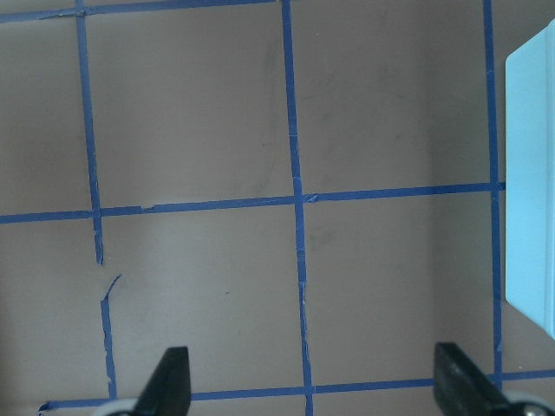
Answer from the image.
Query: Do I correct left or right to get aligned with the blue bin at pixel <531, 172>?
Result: right
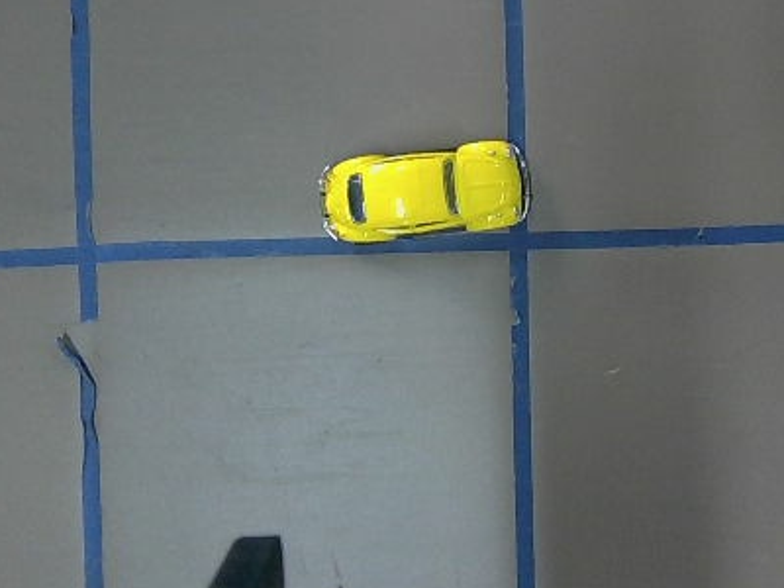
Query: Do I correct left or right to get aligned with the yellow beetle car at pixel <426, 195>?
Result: left
